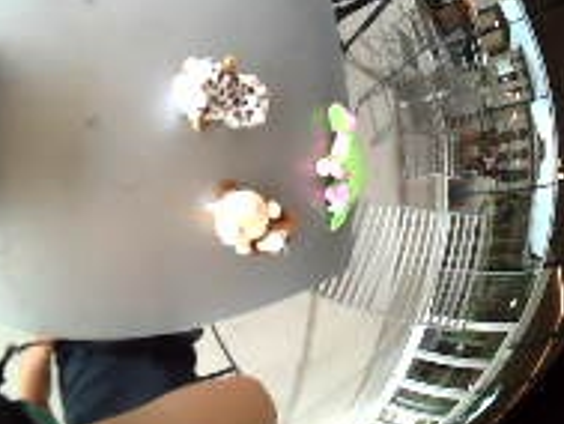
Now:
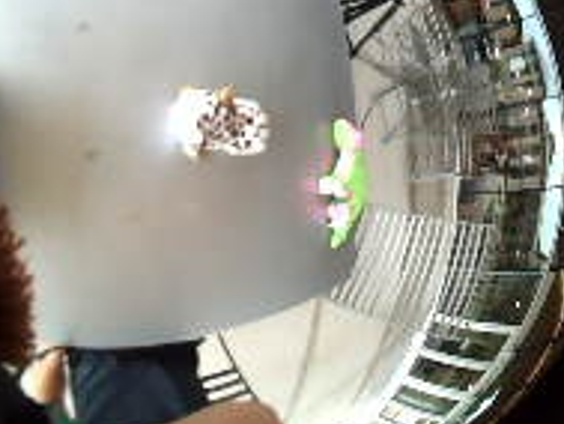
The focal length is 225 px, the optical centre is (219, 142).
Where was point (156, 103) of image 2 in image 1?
[157, 76]
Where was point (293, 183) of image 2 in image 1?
[292, 165]
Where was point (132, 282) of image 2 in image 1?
[128, 262]
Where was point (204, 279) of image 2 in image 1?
[203, 260]
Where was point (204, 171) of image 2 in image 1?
[204, 145]
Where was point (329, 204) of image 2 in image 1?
[327, 186]
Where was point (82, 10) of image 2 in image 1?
out of view
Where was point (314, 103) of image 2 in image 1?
[310, 87]
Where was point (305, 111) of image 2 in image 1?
[301, 94]
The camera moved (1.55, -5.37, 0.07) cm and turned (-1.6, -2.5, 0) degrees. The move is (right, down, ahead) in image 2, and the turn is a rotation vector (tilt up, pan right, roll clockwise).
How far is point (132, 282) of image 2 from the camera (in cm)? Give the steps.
Match in image 1: (128, 262)
Lens distortion: too large to triangulate
Depth by eye ≈ 31.7 cm
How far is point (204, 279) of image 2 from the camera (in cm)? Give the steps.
Match in image 1: (203, 260)
Lens distortion: too large to triangulate
Depth by eye ≈ 36.6 cm
